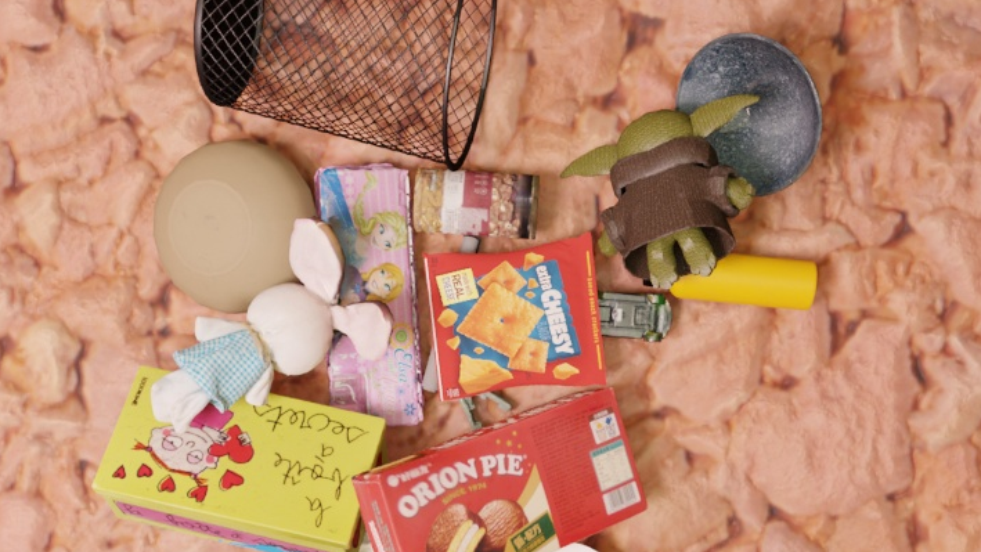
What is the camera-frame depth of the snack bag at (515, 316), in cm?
108.8
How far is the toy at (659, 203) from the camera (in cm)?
105.8
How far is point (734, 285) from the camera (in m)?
1.075
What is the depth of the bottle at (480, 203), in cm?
109.4
